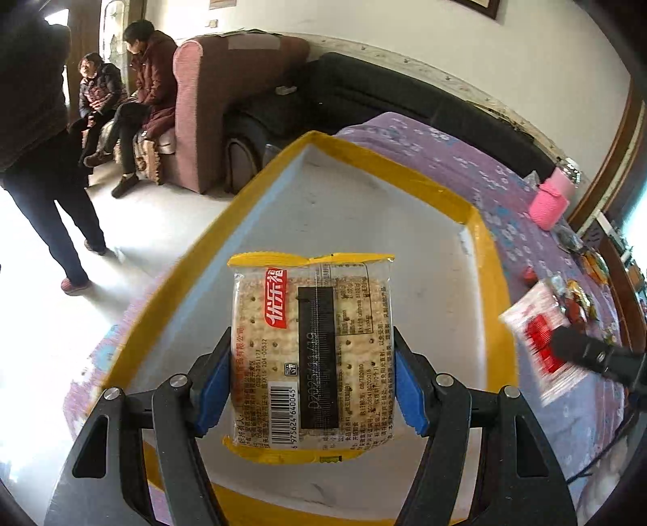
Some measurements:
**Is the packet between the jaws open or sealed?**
It looks sealed.

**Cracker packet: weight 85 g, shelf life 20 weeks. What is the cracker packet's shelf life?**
20 weeks

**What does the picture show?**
A black gripper with blue pads is around a clear and yellow packet of crackers above a yellow-rimmed tray on a purple floral cloth, with sofas and people in the room behind.

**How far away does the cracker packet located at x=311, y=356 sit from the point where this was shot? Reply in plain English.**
9.2 cm, roughly.

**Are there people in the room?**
Yes, in the background.

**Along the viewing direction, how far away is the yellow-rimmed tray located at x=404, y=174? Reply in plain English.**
It's 25.4 cm away.

